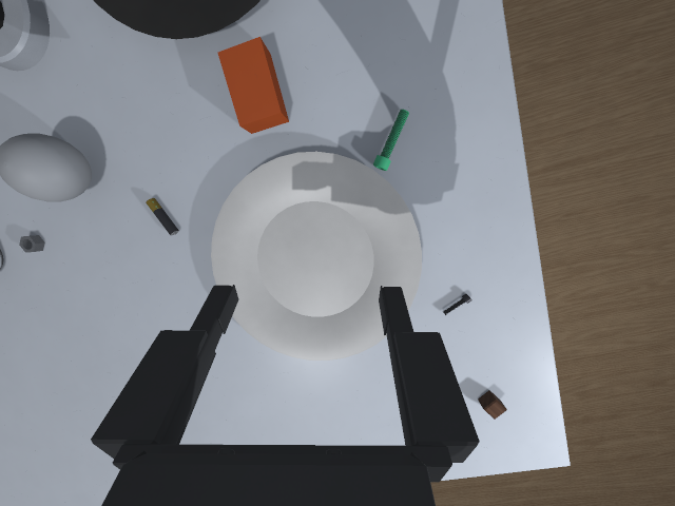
Operator: What's the sideways correction so the jaws line up with the battery?
a: left: 17.6 cm
b: right: 17.6 cm
Robot: a
Operator: how far the block seen at [253, 85] from gripper fingers
a: 20.5 cm
b: 35.9 cm
Robot: a
Operator: Is the nut sitting left or right of the fingertips?
a: left
b: right
Robot: a
Operator: Should you shift left or right to be lined up with the ball?
a: left
b: right
Robot: a
Operator: Is the bolt seen at [391, 141] on the gripper's right or left side?
a: right
b: left
Robot: a
Operator: How much more must the gripper move forward for its fingers to be level with the battery?
a: 24.8 cm
b: 73.5 cm
c: 14.4 cm
d: 42.7 cm
Robot: c
Operator: Along the approach axis only, how far from the fingertips to the nut?
a: 14.3 cm
b: 8.7 cm
c: 5.3 cm
d: 3.3 cm
Robot: a
Operator: gripper to the block seen at [492, 405]: go left or go right?
a: right
b: left
Robot: a
